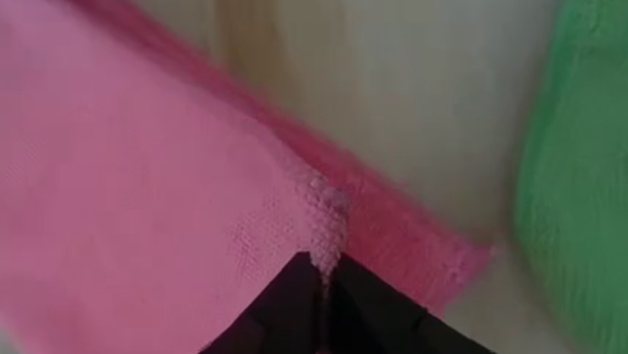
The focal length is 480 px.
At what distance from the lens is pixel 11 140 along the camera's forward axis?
210mm

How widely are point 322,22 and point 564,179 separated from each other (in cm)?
9.3

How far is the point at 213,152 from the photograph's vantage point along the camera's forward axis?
0.173 meters

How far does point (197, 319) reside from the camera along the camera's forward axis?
17.8cm

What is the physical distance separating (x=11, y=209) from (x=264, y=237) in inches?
5.13

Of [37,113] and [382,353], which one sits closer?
[382,353]

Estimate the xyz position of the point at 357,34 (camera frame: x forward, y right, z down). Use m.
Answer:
(0.167, 0.015, -0.049)

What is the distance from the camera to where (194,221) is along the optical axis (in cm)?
17.8

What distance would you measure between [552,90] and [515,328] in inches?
2.82

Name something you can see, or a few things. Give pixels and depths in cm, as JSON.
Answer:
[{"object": "pink towel", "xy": [107, 178], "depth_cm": 19.3}]

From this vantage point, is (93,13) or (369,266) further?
(93,13)

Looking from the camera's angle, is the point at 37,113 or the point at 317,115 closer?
the point at 317,115

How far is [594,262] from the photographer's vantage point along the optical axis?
134mm

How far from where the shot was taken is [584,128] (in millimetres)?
137

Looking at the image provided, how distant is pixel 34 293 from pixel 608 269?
218 millimetres

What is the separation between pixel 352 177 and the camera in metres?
0.159

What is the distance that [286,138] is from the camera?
0.168 meters

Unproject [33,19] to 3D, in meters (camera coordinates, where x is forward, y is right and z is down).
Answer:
(0.203, -0.124, -0.069)
